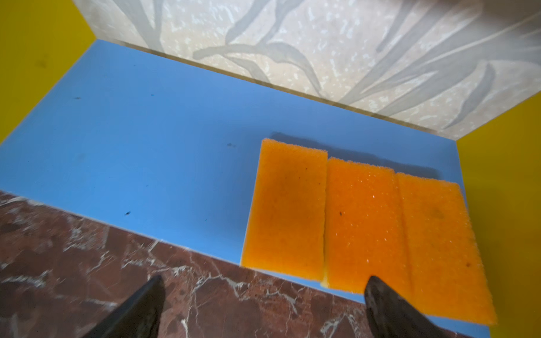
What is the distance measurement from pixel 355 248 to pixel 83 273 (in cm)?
36.1

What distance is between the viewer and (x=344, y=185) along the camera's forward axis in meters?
0.199

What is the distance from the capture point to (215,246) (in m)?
0.180

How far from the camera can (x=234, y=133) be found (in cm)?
22.9

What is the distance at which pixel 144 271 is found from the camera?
0.931 feet

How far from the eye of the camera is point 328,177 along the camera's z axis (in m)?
0.202

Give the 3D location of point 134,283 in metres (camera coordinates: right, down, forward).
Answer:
(-0.195, 0.153, 0.276)

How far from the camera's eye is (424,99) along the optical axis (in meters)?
0.275

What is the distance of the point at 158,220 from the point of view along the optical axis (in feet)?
0.597

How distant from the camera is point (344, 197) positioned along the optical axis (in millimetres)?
194

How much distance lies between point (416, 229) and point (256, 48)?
267 millimetres

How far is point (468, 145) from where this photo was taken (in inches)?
9.78

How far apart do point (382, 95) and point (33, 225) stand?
54.5 cm

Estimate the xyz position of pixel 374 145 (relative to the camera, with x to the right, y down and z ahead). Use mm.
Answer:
(127, -27, 248)

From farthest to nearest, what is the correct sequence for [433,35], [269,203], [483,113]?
[483,113] → [433,35] → [269,203]

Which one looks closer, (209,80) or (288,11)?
(288,11)

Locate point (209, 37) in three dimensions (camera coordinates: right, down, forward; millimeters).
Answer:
(-84, -167, 270)

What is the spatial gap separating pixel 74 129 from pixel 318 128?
272mm

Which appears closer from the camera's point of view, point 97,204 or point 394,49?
point 97,204

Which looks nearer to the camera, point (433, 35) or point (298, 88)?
point (433, 35)

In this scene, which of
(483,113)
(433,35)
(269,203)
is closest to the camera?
(269,203)

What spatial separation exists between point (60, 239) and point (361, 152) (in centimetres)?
44.0

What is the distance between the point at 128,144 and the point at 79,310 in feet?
0.757
